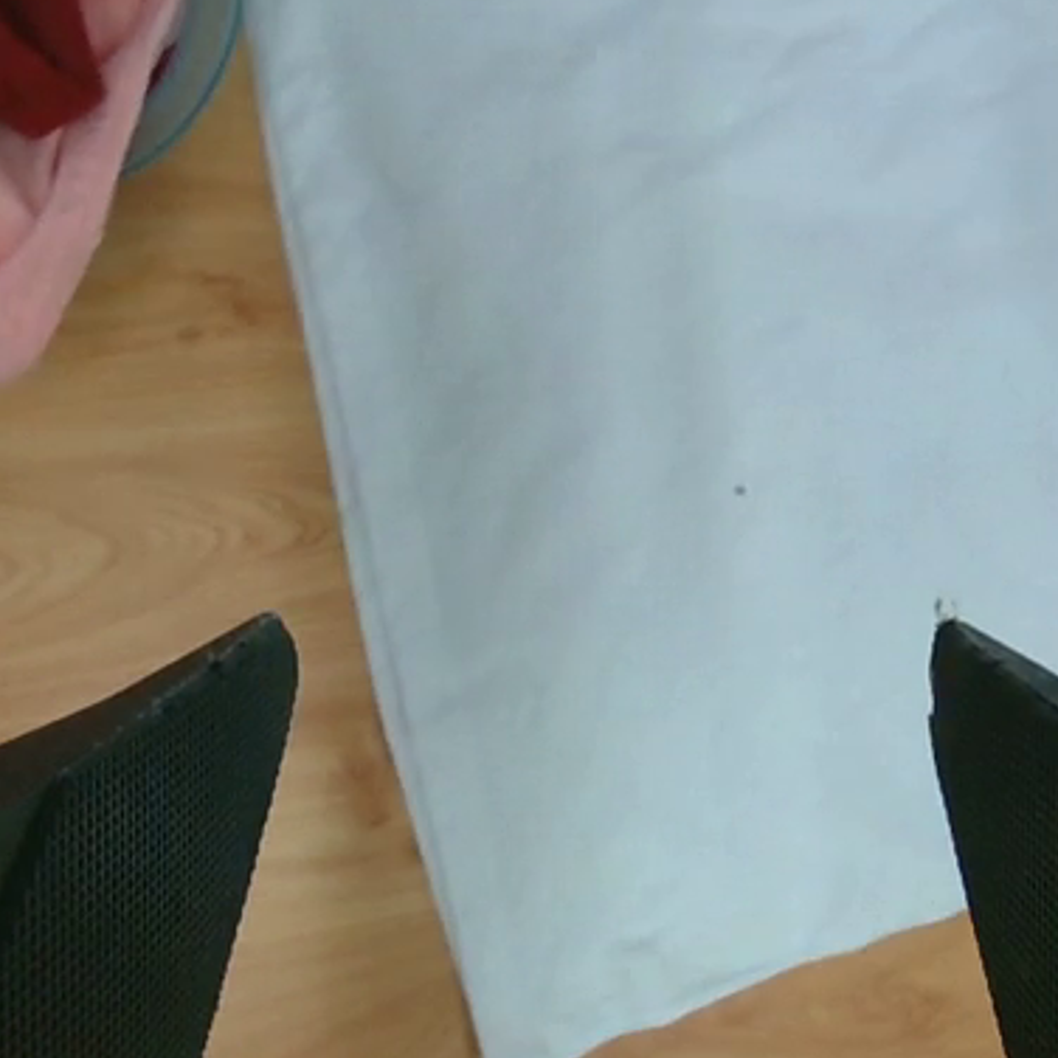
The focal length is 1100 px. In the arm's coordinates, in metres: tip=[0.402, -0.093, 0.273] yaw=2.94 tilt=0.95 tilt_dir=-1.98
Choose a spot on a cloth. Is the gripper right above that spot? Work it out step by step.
Cloth: pixel (831, 229)
Going straight down, the gripper lands at: (419, 597)
Error right in the picture ≈ 0.166 m
Error up in the picture ≈ 0.150 m
Picture right, in the arm's axes = (cos(yaw), sin(yaw)) = (cos(2.94), sin(2.94)) = (-0.980, 0.200)
Picture up, in the arm's axes = (-sin(yaw), cos(yaw)) = (-0.200, -0.980)
Move = error right × picture right + error up × picture up = 0.166 × (-0.980, 0.200) + 0.150 × (-0.200, -0.980) = (-0.193, -0.114) m
Target = tip + move = (0.402, -0.093) + (-0.193, -0.114) = (0.209, -0.207) m
Length of the move = √((-0.193)² + (-0.114)²) = 0.224 m
Lined up (within 0.02 m)? 0.224 ≥ 0.02, so no
